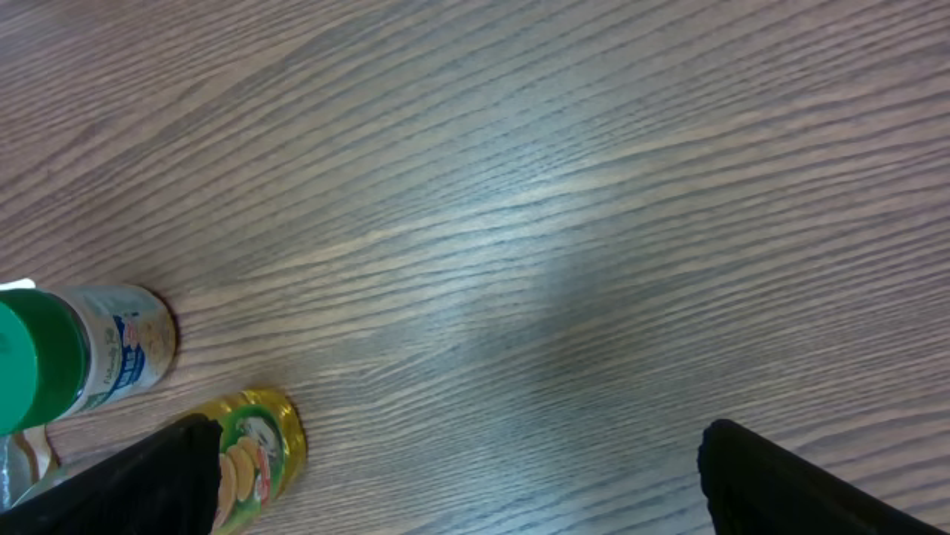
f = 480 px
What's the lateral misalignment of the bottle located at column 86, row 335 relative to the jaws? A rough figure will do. Best guess: 19 centimetres left.
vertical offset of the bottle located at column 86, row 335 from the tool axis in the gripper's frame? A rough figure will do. It's 5 centimetres down.
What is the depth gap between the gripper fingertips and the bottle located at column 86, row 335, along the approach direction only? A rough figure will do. 12 centimetres.
